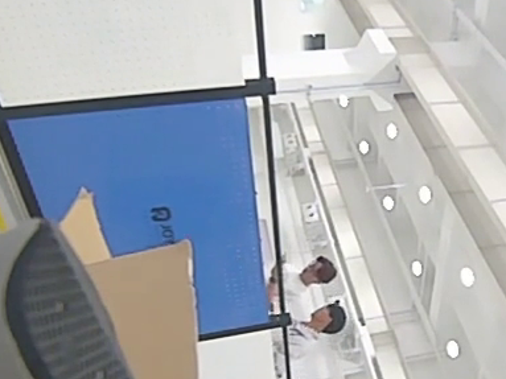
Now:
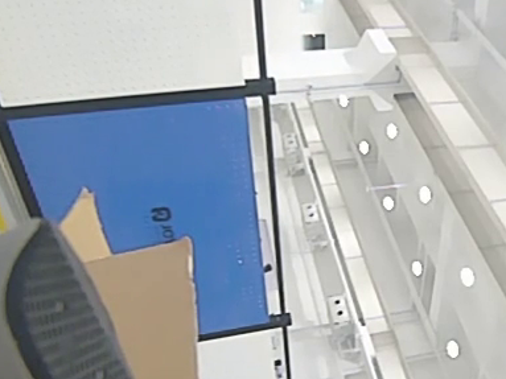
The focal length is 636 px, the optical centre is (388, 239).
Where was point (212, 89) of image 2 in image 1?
[211, 89]
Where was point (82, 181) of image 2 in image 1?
[81, 181]
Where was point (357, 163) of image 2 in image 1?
[357, 163]
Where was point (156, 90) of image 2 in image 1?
[156, 90]
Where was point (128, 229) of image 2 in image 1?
[128, 229]
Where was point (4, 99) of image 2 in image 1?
[4, 99]
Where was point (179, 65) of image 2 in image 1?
[178, 65]
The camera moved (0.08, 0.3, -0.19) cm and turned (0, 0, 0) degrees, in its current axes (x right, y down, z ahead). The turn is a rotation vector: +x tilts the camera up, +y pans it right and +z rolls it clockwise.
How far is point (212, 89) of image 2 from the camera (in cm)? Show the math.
In image 1: (211, 89)
Lens distortion: small
With the camera's turn undone = (211, 89) rotated by (0, 0, 0) degrees = (211, 89)
Shift in x = 211 - 212 = -1 px, too small to triangulate
Depth ≈ 263.9 cm
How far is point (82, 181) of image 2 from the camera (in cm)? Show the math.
In image 1: (81, 181)
Lens distortion: too large to triangulate
Depth ≈ 273.1 cm
